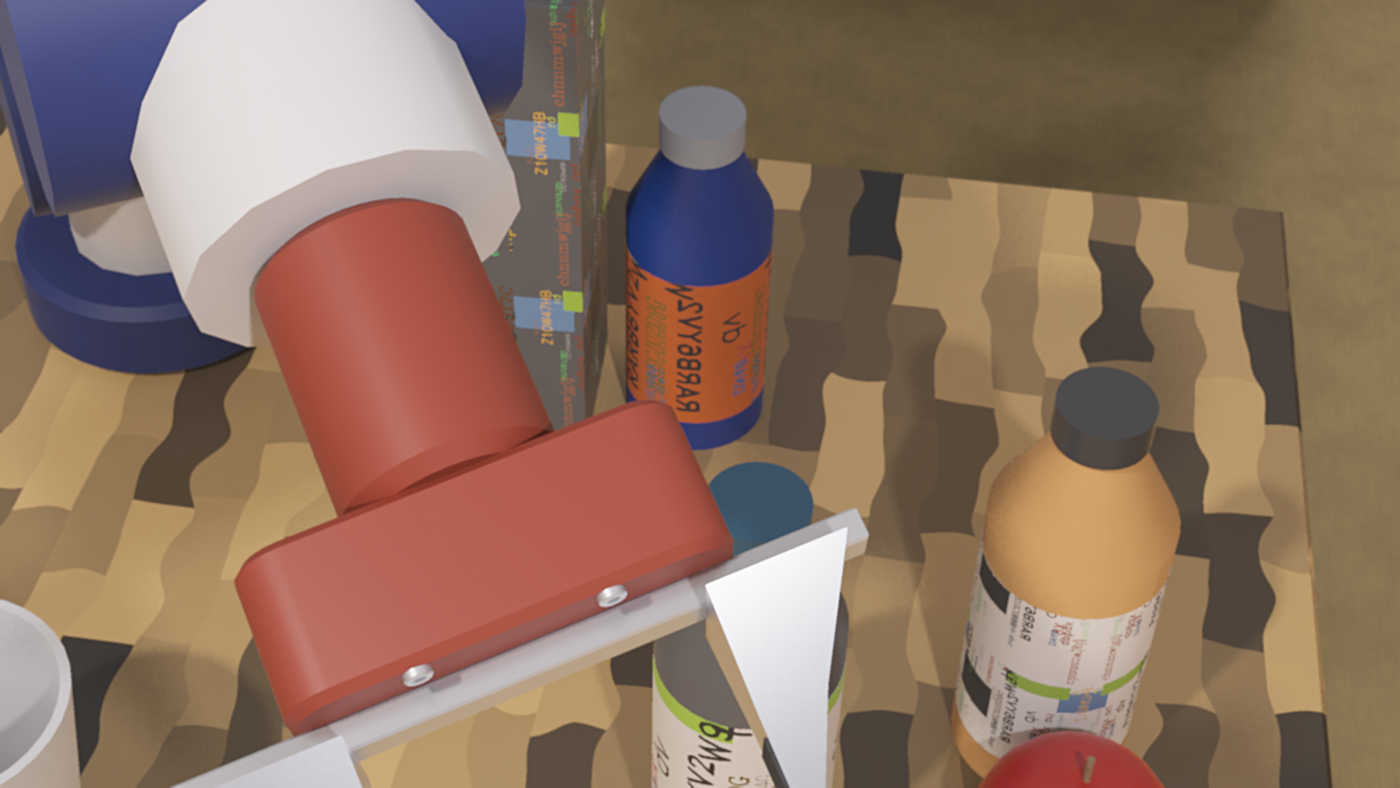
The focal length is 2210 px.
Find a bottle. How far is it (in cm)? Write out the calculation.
Pixel: (699, 271)
Opposite edges: (625, 268), (770, 268)
Size in the image = 770 - 625 = 145 px
True size: about 5.2 cm
Distance = focal length * true size / size in the image = 2210 * 5.2 / 145 = 79.3 cm
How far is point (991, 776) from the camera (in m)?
0.684
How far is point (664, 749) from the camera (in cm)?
66.1
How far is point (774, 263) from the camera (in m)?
0.919
